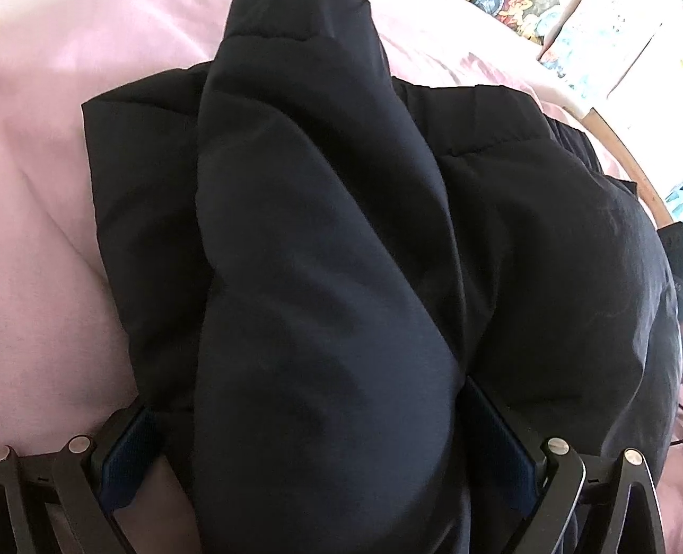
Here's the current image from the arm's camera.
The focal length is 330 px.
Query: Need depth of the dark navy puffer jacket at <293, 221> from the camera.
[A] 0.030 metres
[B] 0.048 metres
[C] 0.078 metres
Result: C
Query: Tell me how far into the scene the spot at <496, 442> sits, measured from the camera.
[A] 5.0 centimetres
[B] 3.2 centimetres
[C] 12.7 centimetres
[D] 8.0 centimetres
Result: D
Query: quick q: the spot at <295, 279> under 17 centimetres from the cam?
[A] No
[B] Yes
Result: B
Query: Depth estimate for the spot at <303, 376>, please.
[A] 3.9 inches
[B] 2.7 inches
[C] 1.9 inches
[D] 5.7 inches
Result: B
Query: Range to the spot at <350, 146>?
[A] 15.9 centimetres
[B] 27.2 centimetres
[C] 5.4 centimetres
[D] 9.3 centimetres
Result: D
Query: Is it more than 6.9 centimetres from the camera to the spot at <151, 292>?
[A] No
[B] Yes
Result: B
